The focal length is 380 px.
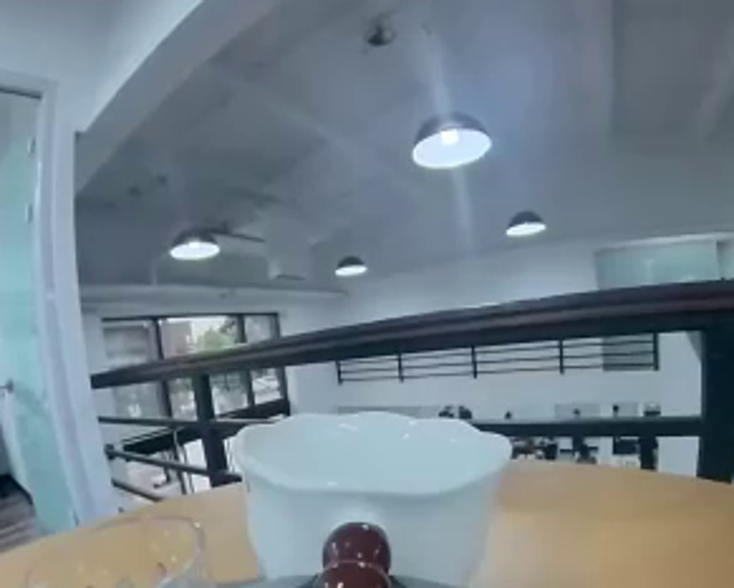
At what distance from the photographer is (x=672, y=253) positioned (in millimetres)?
5061

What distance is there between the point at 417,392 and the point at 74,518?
555.3 centimetres

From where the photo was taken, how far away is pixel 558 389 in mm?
5204

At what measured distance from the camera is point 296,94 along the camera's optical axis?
3502mm

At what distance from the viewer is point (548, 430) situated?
60.9 centimetres

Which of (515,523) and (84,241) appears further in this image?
(84,241)

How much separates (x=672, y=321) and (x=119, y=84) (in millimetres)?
1949

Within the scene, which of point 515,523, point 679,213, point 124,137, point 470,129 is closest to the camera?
point 515,523

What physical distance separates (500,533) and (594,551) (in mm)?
90

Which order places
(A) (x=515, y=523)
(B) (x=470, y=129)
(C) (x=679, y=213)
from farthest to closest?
(C) (x=679, y=213), (B) (x=470, y=129), (A) (x=515, y=523)

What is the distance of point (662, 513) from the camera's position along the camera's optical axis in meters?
0.28

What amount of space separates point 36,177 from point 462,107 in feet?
12.54

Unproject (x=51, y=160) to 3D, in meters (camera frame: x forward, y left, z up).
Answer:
(1.441, 1.364, 0.672)

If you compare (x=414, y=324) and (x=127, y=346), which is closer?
(x=414, y=324)

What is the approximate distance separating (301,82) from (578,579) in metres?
3.84

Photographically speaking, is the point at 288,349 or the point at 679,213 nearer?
the point at 288,349

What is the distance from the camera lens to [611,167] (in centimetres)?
495.3

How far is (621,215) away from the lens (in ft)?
16.76

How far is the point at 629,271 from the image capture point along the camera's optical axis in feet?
17.47

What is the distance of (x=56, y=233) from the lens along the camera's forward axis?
4.639 feet

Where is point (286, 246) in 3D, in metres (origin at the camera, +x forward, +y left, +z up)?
(4.820, 0.994, 0.612)

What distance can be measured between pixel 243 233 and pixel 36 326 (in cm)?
334.3

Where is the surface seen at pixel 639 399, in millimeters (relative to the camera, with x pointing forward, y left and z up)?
(4607, -3853, -1290)
